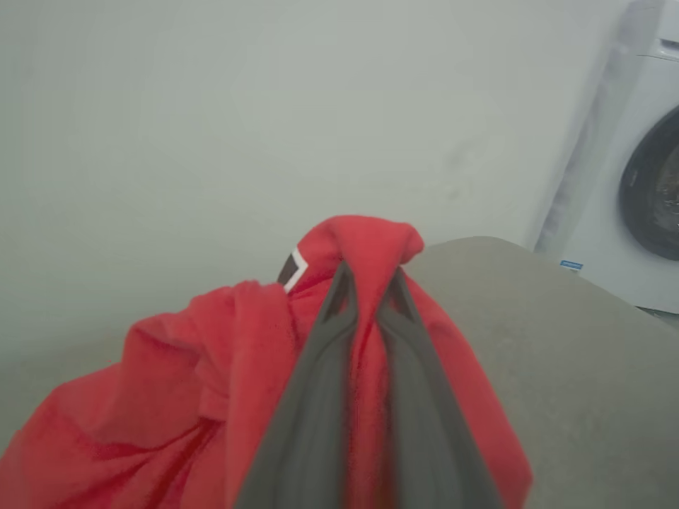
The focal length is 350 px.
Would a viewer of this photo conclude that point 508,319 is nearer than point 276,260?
Yes

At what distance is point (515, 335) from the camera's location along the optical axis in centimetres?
39.9

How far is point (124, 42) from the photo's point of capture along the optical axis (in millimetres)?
388

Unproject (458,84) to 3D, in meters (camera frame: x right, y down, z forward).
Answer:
(0.224, -0.323, 0.622)

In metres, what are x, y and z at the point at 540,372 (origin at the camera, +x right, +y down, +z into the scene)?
(0.215, 0.127, 0.351)

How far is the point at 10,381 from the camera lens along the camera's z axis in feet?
1.041

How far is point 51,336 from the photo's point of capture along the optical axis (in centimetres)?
49.3

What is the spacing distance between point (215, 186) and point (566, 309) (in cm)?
52.7

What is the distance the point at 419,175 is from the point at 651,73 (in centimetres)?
53.3

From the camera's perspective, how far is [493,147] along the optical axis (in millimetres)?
739

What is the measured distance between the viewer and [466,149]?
2.312 feet

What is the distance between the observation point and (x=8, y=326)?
46.2 centimetres

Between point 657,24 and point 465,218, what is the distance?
568 mm

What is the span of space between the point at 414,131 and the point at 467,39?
191 mm

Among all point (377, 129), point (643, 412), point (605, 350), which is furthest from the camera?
point (377, 129)

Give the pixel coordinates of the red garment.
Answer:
(213, 368)

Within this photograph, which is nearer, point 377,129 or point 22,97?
point 22,97

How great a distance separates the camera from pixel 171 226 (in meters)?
0.502
